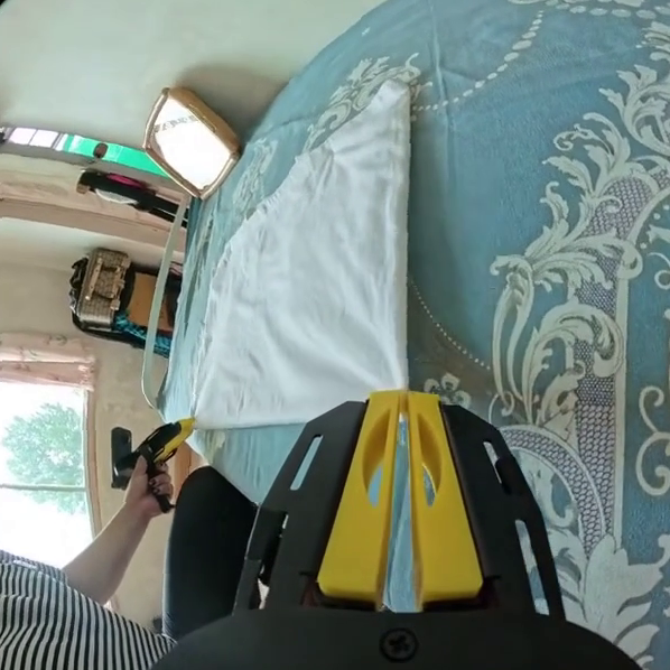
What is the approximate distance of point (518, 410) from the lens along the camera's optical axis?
0.625 feet

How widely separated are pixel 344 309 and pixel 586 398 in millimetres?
284

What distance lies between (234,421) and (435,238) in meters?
0.513

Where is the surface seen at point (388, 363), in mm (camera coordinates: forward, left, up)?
(297, -50, -27)

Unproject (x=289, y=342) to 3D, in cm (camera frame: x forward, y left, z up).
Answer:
(48.7, 7.0, -1.0)

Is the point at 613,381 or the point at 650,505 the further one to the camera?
the point at 613,381

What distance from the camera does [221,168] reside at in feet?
4.294

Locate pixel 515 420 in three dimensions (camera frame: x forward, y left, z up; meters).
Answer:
(0.190, -0.127, -0.057)

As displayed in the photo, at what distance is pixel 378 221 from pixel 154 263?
3.374 meters

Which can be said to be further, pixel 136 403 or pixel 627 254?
pixel 136 403

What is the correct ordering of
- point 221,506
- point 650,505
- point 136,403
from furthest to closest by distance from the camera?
point 136,403 > point 221,506 > point 650,505

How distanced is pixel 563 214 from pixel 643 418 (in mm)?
163

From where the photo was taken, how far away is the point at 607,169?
0.169m

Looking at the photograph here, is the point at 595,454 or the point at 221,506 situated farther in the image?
the point at 221,506

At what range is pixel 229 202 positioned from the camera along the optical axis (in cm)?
114.0

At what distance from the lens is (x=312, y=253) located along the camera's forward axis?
1.609 ft

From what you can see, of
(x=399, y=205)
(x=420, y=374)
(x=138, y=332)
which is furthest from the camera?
(x=138, y=332)

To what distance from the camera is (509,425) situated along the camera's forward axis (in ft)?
0.633

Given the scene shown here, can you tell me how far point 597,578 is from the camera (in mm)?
103

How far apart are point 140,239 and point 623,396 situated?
3.284m

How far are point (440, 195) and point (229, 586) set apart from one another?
79.7 centimetres

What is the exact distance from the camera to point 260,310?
612 millimetres

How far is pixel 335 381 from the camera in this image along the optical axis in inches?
14.54
